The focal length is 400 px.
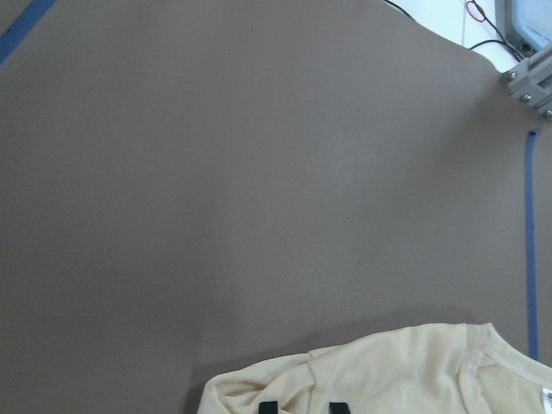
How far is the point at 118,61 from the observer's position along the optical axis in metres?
0.25

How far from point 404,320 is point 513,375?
93 millimetres

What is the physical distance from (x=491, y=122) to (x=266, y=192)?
0.25 meters

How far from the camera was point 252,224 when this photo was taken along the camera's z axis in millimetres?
243

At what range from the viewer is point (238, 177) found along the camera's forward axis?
0.826 feet

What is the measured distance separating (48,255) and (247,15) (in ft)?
0.73

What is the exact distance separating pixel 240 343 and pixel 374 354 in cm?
8.2

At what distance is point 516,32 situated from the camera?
0.64 m

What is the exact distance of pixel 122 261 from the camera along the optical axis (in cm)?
20.7

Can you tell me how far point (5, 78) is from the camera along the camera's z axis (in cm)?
21.9

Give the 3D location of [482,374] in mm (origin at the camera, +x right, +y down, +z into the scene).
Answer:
(137, 112, 266)

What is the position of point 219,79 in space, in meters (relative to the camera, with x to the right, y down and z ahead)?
(-0.038, -0.087, 0.274)

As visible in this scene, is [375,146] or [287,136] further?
[375,146]

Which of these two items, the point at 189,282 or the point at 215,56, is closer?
the point at 189,282

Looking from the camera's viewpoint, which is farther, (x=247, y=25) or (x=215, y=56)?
(x=247, y=25)

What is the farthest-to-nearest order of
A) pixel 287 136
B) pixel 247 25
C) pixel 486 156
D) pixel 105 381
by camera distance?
pixel 486 156
pixel 247 25
pixel 287 136
pixel 105 381

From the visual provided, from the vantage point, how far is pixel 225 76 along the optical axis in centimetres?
27.7

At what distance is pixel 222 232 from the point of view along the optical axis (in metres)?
0.23

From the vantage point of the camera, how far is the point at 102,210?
21.3 centimetres

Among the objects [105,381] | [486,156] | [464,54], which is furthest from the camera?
[464,54]

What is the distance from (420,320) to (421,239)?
0.191 feet

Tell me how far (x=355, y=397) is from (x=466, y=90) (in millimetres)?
296

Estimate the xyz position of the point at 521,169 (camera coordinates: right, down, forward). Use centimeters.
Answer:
(22.4, -3.4, 36.6)
